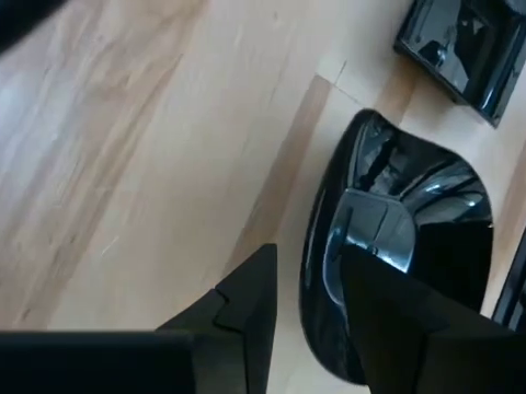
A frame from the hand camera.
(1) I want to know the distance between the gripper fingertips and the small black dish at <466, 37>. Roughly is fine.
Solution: 121 millimeters
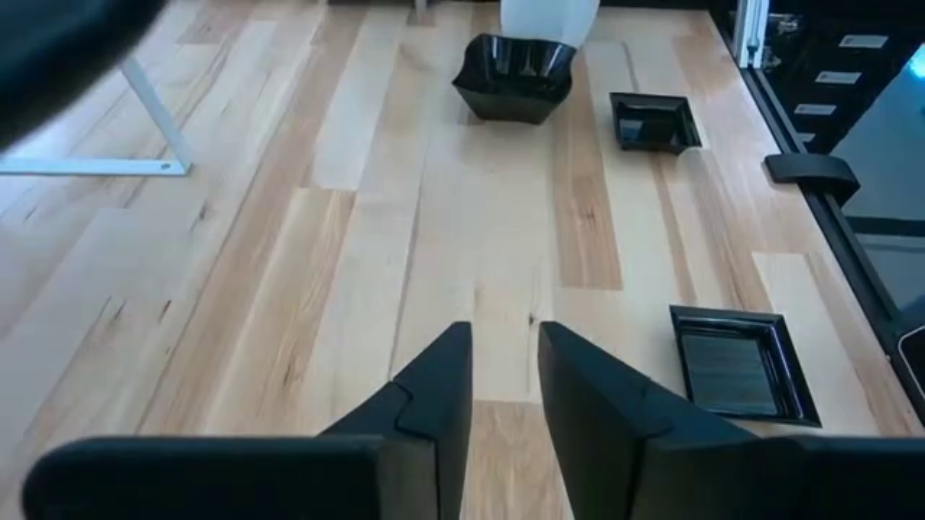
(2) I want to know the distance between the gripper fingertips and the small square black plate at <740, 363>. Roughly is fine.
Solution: 202 millimeters
